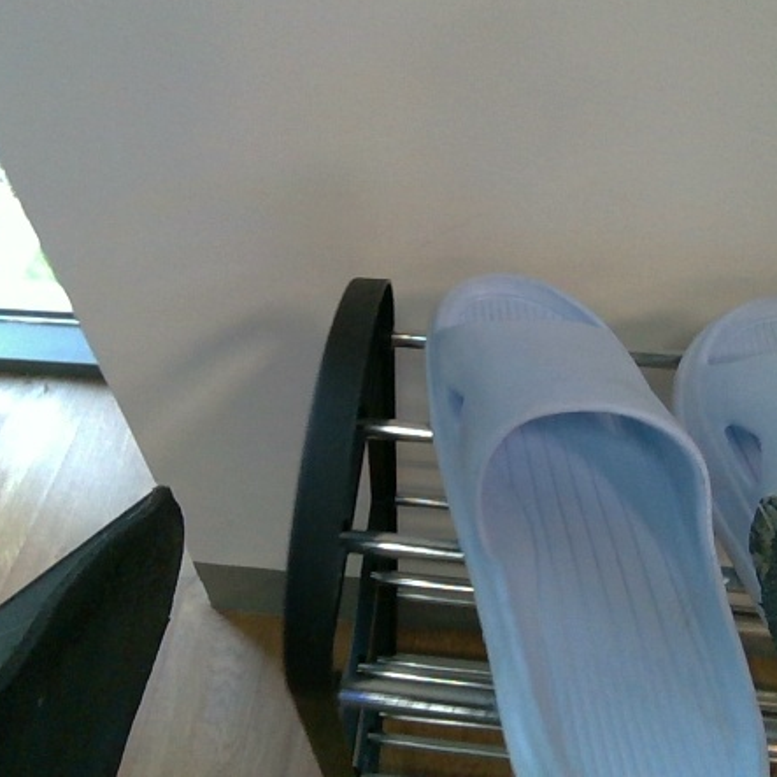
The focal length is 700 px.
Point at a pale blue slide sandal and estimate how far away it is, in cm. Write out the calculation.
Location: (576, 479)
Opposite edges: (467, 560), (708, 506)
Apparent span = sqrt((708 - 467)^2 + (560 - 506)^2) = 247 px
Actual span: about 9.3 cm
Depth = focal length * actual span / apparent span = 700 * 9.3 / 247 = 26.4 cm
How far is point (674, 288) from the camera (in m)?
0.387
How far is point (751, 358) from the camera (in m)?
0.311
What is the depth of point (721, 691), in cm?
22.9
